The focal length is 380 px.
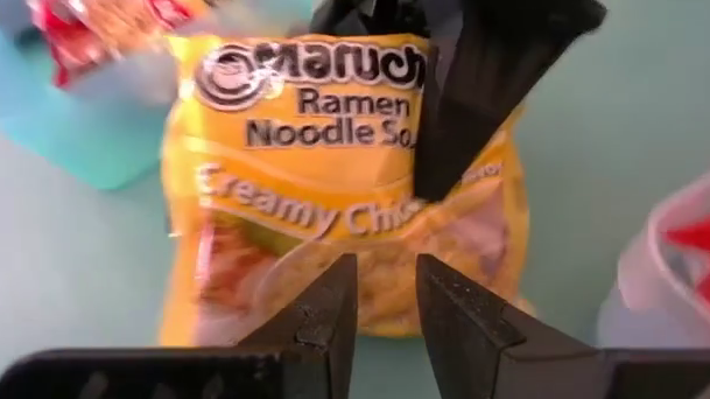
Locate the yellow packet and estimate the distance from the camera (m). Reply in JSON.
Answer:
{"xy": [339, 182], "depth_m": 0.115}

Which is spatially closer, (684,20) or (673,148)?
(673,148)

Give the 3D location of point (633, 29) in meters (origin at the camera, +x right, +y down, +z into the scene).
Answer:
(0.169, -0.103, 0.229)

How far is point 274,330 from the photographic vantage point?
63 mm

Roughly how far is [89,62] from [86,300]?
15.3 centimetres

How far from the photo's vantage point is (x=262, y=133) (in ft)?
0.367

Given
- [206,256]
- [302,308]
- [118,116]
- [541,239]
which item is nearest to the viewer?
[302,308]

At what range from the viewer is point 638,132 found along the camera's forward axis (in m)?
0.186

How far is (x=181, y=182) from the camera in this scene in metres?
0.112

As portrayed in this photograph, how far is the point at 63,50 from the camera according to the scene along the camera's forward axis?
0.804ft

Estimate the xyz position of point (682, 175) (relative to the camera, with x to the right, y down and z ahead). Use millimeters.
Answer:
(148, -11, 169)

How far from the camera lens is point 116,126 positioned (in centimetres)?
19.6

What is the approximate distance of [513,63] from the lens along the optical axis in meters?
0.115

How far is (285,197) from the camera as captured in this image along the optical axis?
0.113 metres

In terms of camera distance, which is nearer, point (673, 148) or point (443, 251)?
point (443, 251)

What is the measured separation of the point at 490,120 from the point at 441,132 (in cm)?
1.6

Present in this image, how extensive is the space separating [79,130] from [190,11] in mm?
95

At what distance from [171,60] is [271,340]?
187 mm
